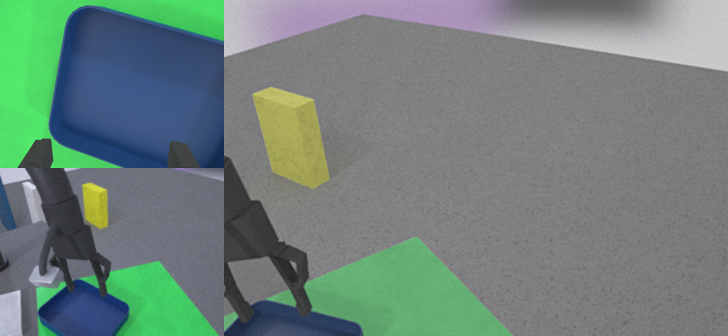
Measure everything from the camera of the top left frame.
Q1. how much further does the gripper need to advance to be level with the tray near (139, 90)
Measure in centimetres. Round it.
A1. 11 cm

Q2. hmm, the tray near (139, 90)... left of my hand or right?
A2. Right

